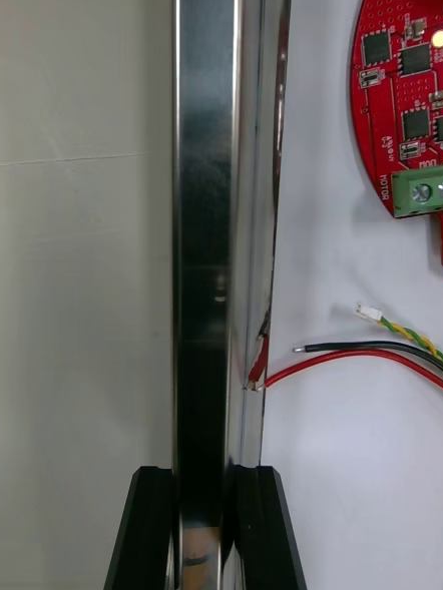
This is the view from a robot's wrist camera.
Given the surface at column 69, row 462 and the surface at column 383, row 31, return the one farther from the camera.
the surface at column 69, row 462
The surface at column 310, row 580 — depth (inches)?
5.1 inches
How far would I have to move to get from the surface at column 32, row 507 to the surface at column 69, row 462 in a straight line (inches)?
0.9 inches
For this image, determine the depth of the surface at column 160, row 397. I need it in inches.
4.4 inches
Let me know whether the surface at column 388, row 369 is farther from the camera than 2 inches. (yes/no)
yes
